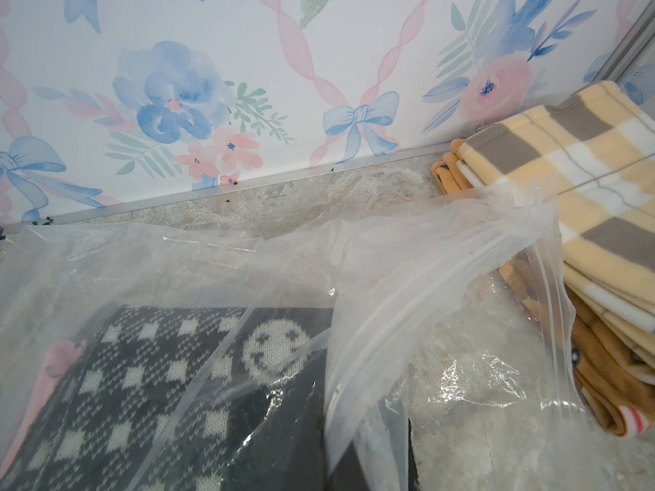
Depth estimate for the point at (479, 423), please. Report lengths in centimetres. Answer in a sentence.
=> The depth of the point at (479, 423) is 31.8 centimetres.
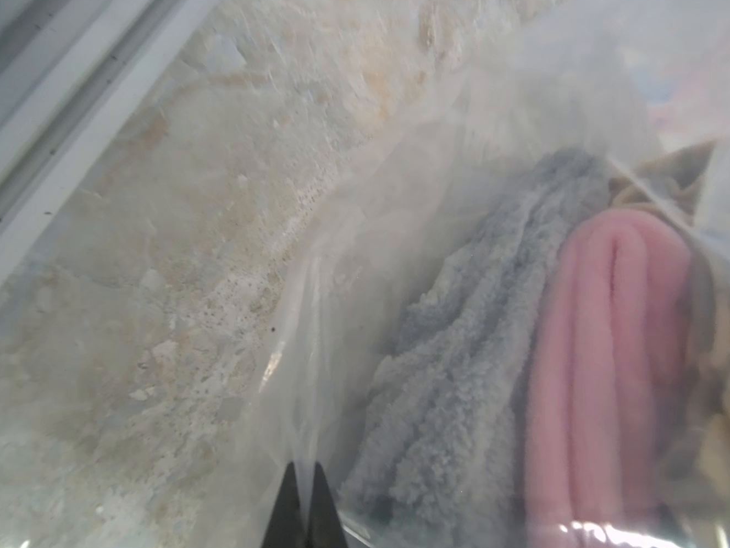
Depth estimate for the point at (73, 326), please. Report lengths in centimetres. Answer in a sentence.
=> The depth of the point at (73, 326) is 10.6 centimetres.
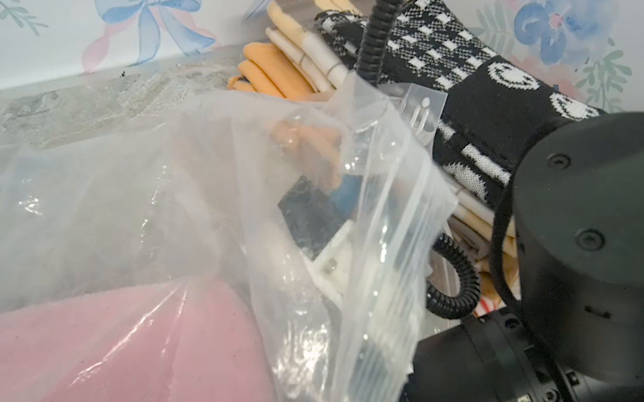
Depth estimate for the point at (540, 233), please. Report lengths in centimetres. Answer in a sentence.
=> The depth of the point at (540, 233) is 11.0 centimetres.
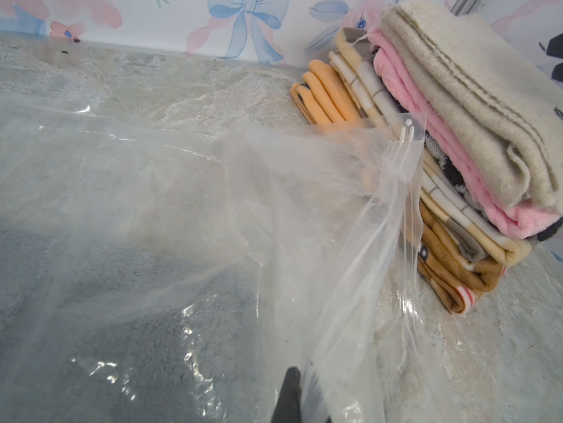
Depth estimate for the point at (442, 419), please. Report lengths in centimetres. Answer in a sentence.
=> The depth of the point at (442, 419) is 25.9 centimetres.
